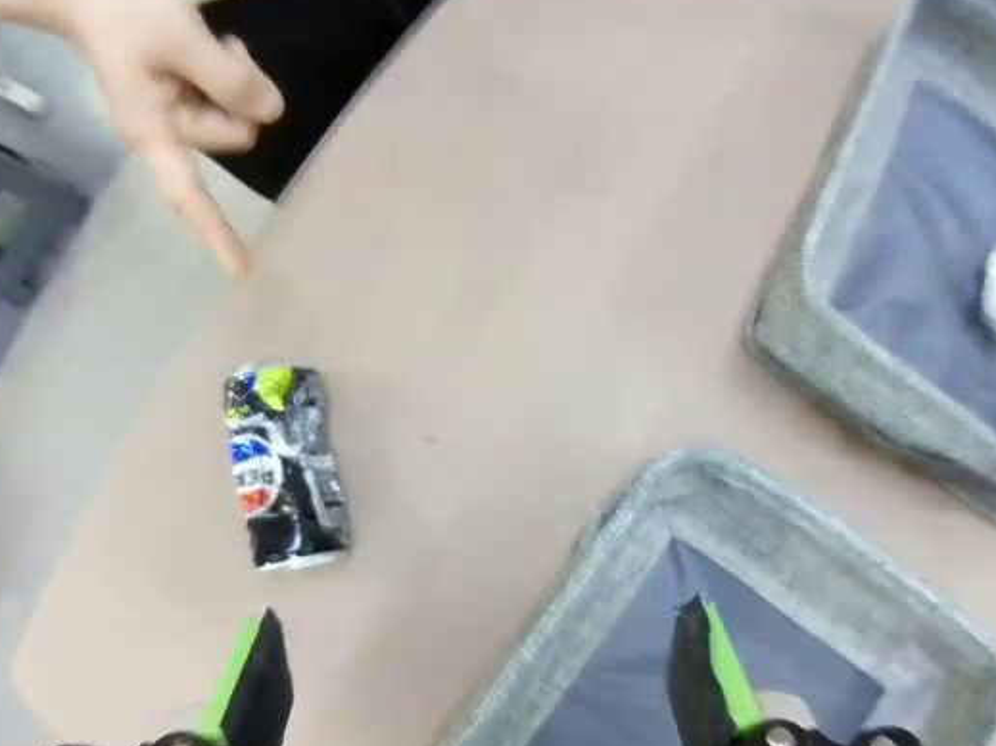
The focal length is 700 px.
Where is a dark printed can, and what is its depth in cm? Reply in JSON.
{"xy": [283, 465], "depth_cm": 35.6}
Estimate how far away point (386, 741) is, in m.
0.364
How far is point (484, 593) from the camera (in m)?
0.363
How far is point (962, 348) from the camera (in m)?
0.317
